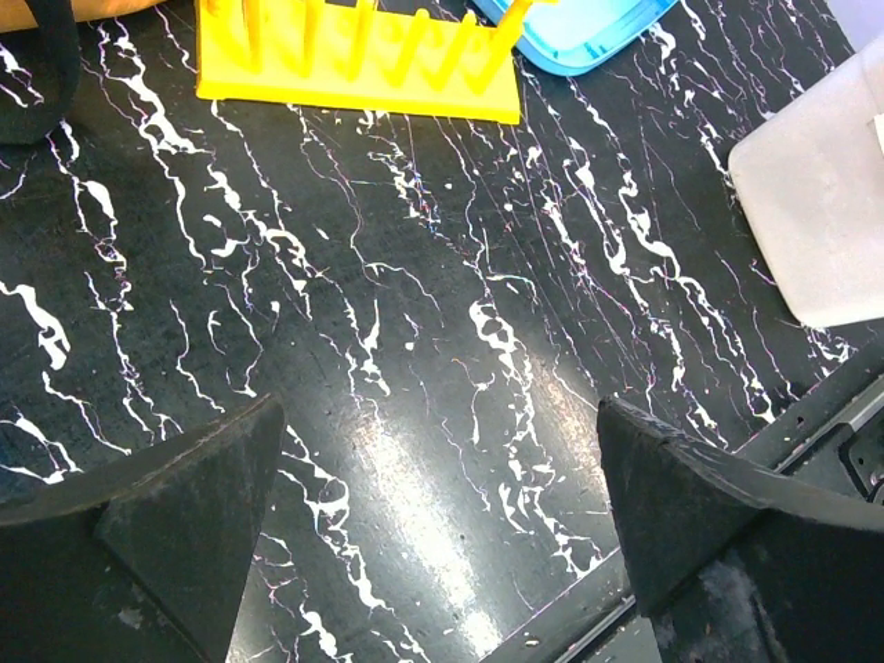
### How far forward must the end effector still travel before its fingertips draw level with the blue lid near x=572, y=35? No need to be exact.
42cm

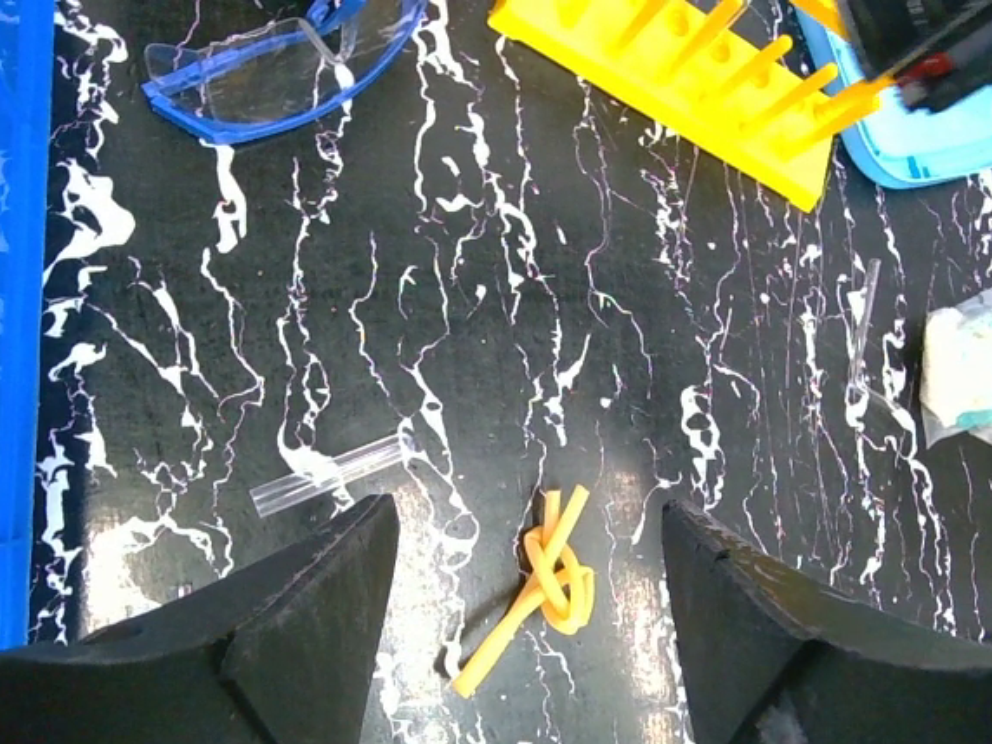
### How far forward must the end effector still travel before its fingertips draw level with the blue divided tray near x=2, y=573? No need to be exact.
3cm

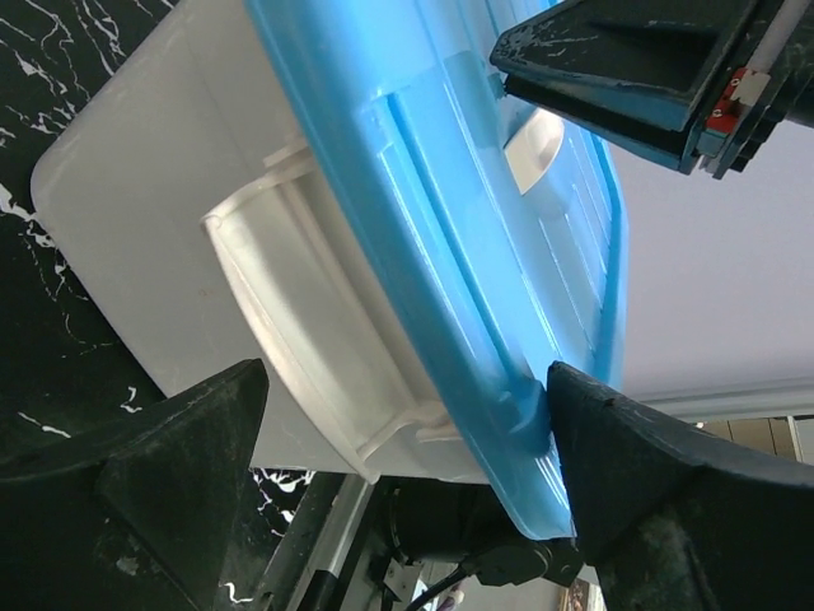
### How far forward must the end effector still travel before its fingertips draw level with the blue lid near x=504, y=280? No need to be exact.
2cm

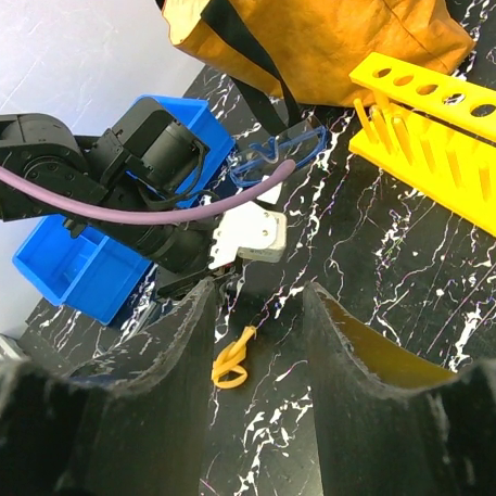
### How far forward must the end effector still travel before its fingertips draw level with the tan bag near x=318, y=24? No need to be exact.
42cm

